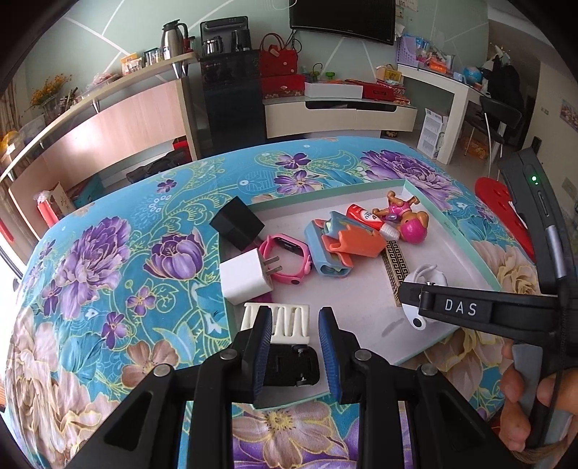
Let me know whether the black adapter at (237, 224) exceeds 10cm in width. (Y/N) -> N
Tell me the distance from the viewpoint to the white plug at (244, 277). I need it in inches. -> approx. 7.6in
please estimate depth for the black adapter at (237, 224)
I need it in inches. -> approx. 9.2in
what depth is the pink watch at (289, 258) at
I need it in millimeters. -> approx. 252mm
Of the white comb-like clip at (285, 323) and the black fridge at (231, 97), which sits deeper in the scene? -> the black fridge
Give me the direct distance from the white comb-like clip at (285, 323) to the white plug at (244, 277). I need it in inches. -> approx. 2.4in
